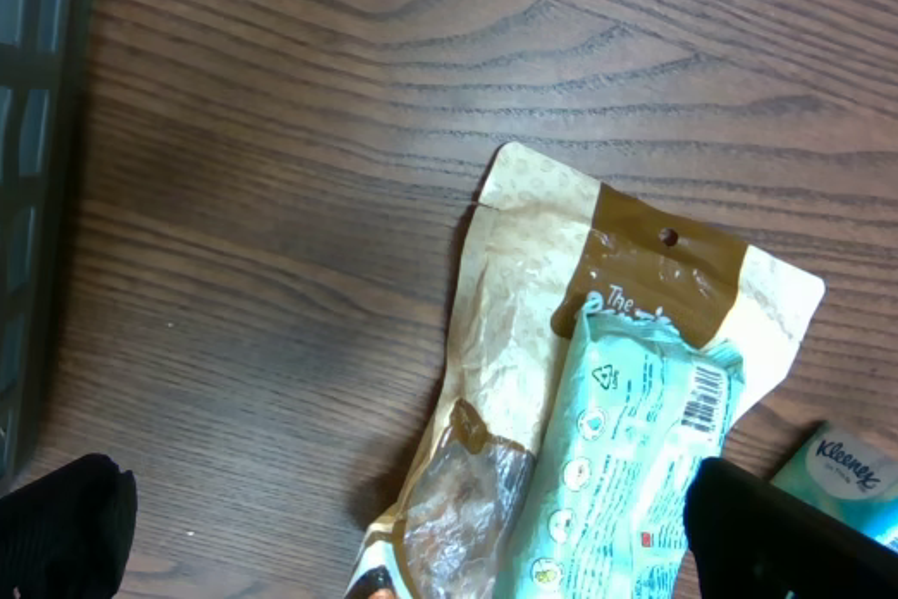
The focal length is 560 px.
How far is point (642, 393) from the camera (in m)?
0.20
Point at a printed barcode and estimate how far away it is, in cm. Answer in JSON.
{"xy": [701, 412], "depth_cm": 21.2}
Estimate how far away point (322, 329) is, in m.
0.24
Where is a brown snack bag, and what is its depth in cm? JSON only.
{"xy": [573, 248], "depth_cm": 21.4}
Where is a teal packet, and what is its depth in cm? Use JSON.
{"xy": [647, 400], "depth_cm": 20.5}
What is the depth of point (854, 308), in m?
0.24
